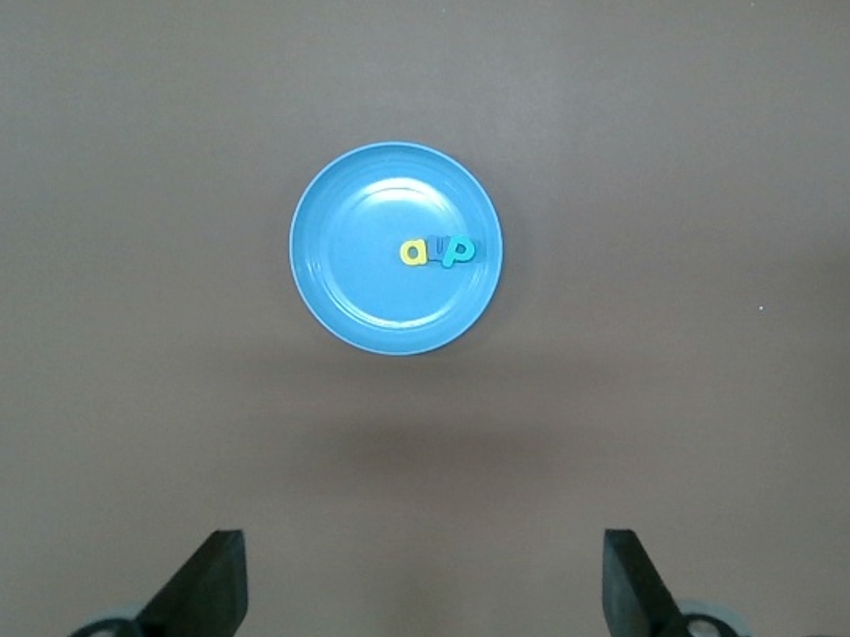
Relative to the jaws and in their own frame, the blue plate at (395, 232) is 6 cm to the left, 10 cm up and 42 cm forward.
